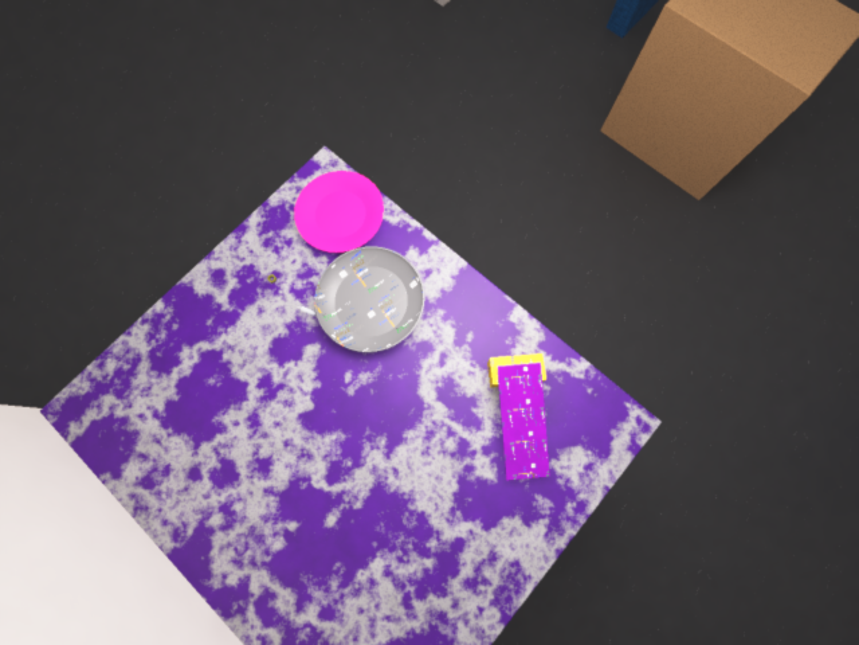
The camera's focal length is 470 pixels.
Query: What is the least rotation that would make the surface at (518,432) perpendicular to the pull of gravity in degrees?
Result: 17
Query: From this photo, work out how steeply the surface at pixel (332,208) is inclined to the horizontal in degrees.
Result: 0
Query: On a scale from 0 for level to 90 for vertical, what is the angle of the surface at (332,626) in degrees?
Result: 0
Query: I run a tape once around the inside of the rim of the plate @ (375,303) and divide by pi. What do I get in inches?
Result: 10.3
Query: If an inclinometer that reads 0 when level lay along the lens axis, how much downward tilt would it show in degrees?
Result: 75
